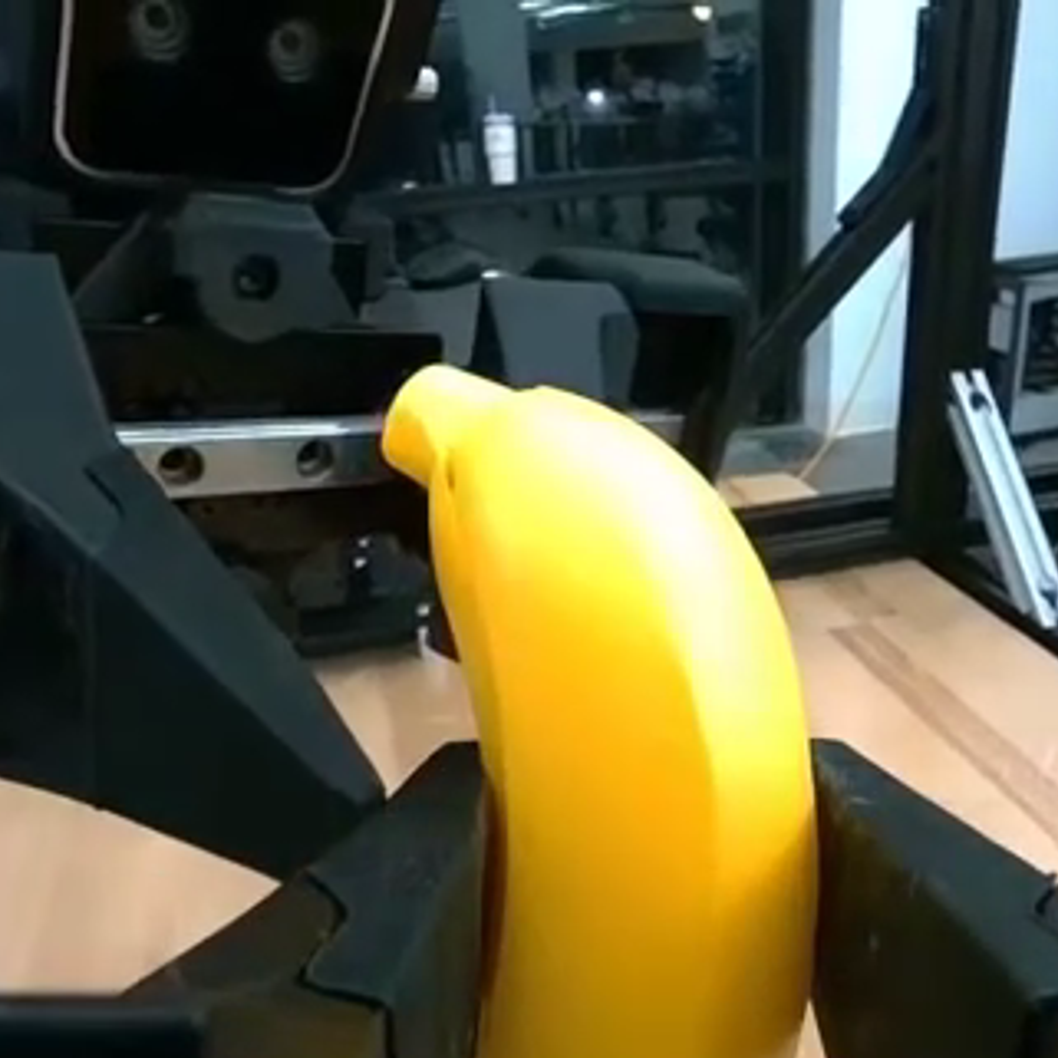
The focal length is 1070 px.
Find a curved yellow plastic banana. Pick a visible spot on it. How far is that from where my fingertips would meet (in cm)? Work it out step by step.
Where the fingertips would meet: at (642, 790), depth ≈ 11.0 cm
Curved yellow plastic banana: at (604, 581), depth ≈ 8.9 cm
Forward = object depth - fingertip depth = 8.9 - 11.0 = -2.1 cm
Right of the fingertips ≈ -0.5 cm
Down from the fingertips ≈ -2.1 cm
Straight-line distance = sqrt(forward^2 + right^2 + down^2) = sqrt((-2.1)^2 + (-0.5)^2 + (-2.1)^2) = 3.0 cm
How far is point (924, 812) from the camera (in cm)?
8.6
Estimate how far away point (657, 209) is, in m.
3.508
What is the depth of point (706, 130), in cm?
340.8
